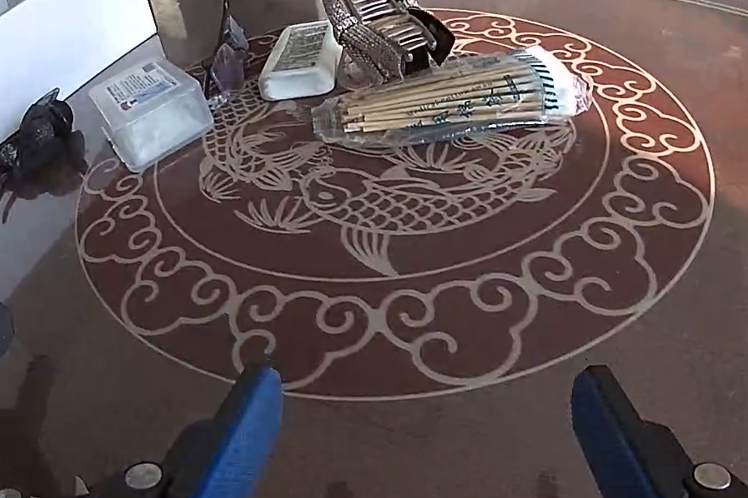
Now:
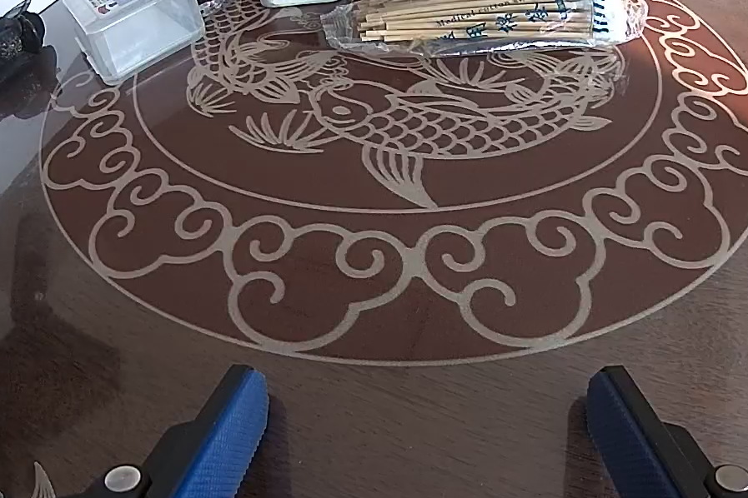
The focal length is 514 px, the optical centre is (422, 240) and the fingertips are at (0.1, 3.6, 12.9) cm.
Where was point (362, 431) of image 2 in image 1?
[331, 449]
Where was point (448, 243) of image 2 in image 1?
[405, 304]
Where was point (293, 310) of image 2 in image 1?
[282, 358]
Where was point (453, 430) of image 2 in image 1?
[401, 449]
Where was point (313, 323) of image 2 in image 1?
[297, 368]
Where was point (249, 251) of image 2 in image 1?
[249, 314]
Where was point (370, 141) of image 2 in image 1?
[348, 221]
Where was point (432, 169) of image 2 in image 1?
[396, 244]
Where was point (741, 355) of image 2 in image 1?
[658, 388]
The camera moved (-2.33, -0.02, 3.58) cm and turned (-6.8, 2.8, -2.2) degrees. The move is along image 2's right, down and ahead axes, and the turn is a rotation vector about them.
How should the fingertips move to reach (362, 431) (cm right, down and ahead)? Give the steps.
In image 1: (331, 449)
Lens distortion: too large to triangulate
Depth by eye ≈ 11.6 cm
Right of the camera ≈ -1.4 cm
Down from the camera ≈ 4.6 cm
From the fingertips = (right, down, depth) − fingertips = (-1.4, 4.6, 11.6) − (0.1, 3.6, 12.9) = (-1.5, 1.0, -1.3) cm
Would the fingertips close on that exact spot? yes
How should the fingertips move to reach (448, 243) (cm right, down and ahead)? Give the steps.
In image 1: (405, 304)
Lens distortion: small
With the camera's turn undone = (405, 304) rotated by (6.8, -2.8, 2.2) degrees = (379, 242)
Shift in x = 379 − 448 = -69 px
Pixels from centre = 379 − 422 = -43 px
Depth = (focal length × move right − pixels from centre × move ahead) ÷ shift = (514 × (-2.33) − (-43) × 3.58) ÷ (-69) = (-1197.62 − (-153.94)) ÷ (-69) = -1043.68 ÷ (-69) = 15.1 cm
Right of the camera = (x − centre x) × depth ÷ focal length = (448 − 422) × 15.1 ÷ 514 = 0.8 cm
Down from the camera = (y − centre y) × depth ÷ focal length = (243 − 240) × 15.1 ÷ 514 = 0.1 cm
From the fingertips = (right, down, depth) − fingertips = (0.8, 0.1, 15.1) − (0.1, 3.6, 12.9) = (0.7, -3.5, 2.2) cm
Would the fingertips close on that exact spot? no
